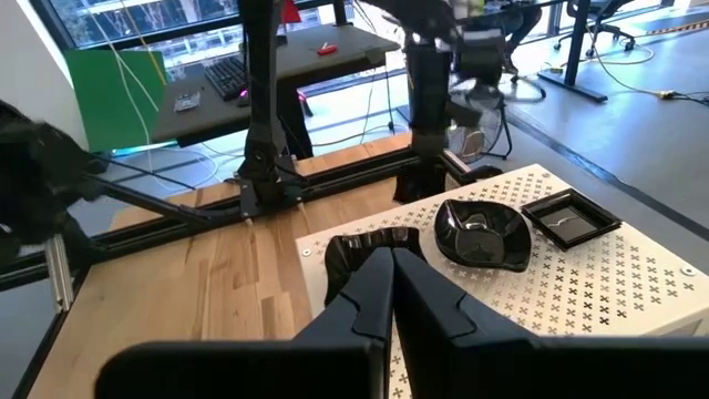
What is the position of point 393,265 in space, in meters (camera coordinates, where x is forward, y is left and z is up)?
(0.091, -0.008, -0.017)

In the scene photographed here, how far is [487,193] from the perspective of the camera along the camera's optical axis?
43.0 cm

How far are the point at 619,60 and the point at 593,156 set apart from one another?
178.0cm

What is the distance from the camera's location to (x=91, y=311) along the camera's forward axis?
0.583m

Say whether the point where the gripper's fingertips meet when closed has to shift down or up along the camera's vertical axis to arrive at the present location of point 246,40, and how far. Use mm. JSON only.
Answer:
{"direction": "up", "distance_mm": 259}

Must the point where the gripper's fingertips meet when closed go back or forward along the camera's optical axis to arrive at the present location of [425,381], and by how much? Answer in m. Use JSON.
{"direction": "back", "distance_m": 0.038}

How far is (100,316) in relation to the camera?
571 millimetres

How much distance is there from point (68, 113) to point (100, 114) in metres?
0.293

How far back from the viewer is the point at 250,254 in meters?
0.640

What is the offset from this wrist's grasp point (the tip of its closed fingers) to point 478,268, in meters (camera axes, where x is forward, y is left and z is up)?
(0.219, -0.096, -0.045)

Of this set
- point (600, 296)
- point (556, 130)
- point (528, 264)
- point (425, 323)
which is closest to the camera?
point (425, 323)

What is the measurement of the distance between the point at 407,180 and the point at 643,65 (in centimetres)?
352.1

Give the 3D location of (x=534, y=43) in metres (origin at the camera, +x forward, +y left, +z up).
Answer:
(3.829, -1.855, 1.677)

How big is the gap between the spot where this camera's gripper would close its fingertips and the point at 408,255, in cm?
1.0

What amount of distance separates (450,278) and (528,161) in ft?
7.215

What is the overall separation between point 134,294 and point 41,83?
329.0 centimetres

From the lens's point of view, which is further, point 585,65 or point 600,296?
point 585,65

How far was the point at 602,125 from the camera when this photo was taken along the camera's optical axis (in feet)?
8.097

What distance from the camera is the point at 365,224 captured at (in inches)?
16.38

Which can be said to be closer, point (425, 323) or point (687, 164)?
point (425, 323)

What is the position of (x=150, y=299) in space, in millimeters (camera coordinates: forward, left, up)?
(587, 349, -165)

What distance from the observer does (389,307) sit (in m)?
0.070

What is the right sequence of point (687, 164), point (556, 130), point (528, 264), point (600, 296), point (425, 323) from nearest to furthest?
point (425, 323)
point (600, 296)
point (528, 264)
point (687, 164)
point (556, 130)

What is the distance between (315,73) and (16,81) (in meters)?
3.016

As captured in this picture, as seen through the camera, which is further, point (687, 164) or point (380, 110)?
point (380, 110)

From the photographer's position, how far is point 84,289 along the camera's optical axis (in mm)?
628

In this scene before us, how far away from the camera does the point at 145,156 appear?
311.0 cm
